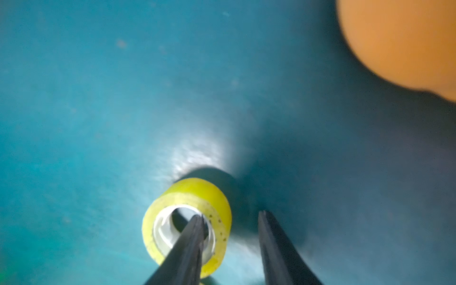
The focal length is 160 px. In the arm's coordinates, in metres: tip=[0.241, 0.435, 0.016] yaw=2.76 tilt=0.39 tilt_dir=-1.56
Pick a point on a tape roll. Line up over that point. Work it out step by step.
Tape roll: at (192, 196)
Spot straight below the gripper: (227, 229)
Offset right in the picture ~ -0.016 m
Offset up in the picture ~ 0.026 m
Picture right, in the arm's axes = (cos(yaw), sin(yaw)) = (cos(2.76), sin(2.76)) = (-0.928, 0.372)
Picture up, in the arm's axes = (-sin(yaw), cos(yaw)) = (-0.372, -0.928)
Move = offset right * picture right + offset up * picture up = -0.016 * (-0.928, 0.372) + 0.026 * (-0.372, -0.928) = (0.005, -0.030) m
New position = tip + move = (0.241, 0.435) + (0.005, -0.030) = (0.246, 0.405) m
Distance to move = sqrt(0.005**2 + (-0.030)**2) = 0.030 m
Already lined up (within 0.02 m)? 0.030 >= 0.02, so no
